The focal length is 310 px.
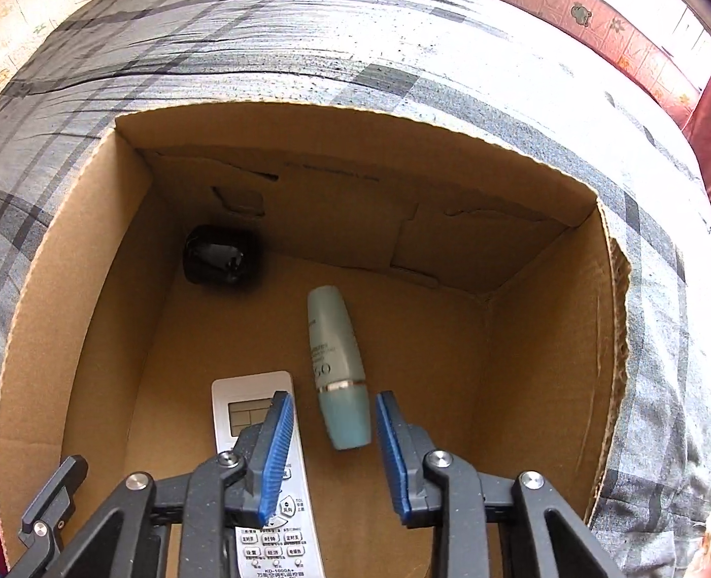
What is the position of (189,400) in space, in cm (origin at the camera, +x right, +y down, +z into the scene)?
(-10.0, 6.5, 16.0)

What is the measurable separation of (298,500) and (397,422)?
0.083 metres

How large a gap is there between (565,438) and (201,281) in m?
0.196

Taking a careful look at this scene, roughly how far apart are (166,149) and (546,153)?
0.322m

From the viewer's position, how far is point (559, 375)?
0.099 metres

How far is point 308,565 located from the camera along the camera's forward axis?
0.366ft

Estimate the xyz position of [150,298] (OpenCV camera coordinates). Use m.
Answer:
(-0.125, 0.003, 0.162)

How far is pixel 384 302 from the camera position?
0.187 metres

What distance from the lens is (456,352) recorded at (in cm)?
17.9

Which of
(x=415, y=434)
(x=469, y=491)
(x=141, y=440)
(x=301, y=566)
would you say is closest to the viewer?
(x=469, y=491)

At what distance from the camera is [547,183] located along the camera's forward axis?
95 millimetres

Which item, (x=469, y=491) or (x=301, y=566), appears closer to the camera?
(x=469, y=491)

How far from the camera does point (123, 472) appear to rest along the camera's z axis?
138mm

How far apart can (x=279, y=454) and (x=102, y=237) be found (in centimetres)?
12.3

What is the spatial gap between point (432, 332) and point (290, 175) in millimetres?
119

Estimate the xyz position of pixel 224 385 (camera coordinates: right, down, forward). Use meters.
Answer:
(-0.071, 0.052, 0.155)

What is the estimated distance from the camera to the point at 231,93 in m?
0.262

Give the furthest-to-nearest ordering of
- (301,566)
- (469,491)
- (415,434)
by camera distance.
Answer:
(301,566) > (415,434) > (469,491)

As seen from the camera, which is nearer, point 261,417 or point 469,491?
point 469,491

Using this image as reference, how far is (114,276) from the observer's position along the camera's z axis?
123 millimetres

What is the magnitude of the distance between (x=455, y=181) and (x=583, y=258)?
0.192ft

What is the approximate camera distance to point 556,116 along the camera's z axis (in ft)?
0.927

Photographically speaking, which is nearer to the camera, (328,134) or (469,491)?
(469,491)
